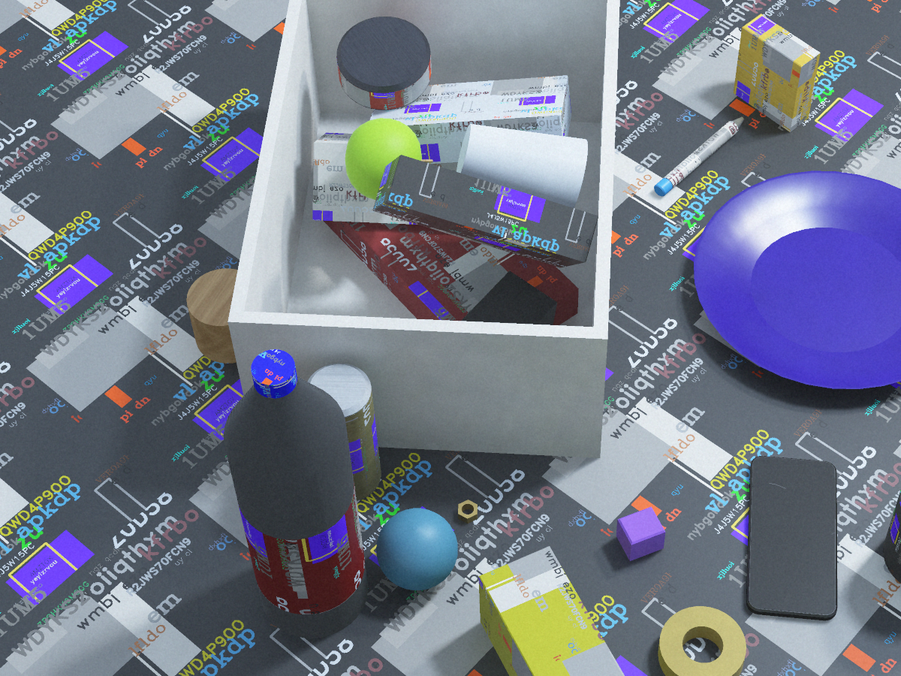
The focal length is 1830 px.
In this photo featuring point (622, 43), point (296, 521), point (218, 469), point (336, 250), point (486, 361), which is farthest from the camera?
point (622, 43)

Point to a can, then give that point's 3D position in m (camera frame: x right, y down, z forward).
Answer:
(384, 63), at (-0.060, -0.246, 1.641)

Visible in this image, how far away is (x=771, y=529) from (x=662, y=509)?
0.091 metres

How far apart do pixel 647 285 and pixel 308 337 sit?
36.7cm

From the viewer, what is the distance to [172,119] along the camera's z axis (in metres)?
1.817

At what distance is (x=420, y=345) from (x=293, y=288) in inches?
10.32

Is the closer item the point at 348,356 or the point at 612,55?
the point at 348,356

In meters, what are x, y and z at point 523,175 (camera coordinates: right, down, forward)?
(0.062, -0.138, 1.547)

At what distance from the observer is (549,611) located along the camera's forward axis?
139.1cm

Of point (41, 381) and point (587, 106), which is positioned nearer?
point (41, 381)

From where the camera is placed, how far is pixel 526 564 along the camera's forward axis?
4.644ft

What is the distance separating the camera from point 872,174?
1744 millimetres

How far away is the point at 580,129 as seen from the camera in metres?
1.787

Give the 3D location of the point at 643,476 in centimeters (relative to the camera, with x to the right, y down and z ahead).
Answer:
(16.3, 11.7, 154.9)

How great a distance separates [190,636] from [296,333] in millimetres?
259

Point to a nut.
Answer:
[468,506]

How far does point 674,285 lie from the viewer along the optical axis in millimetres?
1672

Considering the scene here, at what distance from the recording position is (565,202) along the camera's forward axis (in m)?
1.555

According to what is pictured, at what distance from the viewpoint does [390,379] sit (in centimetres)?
149.3
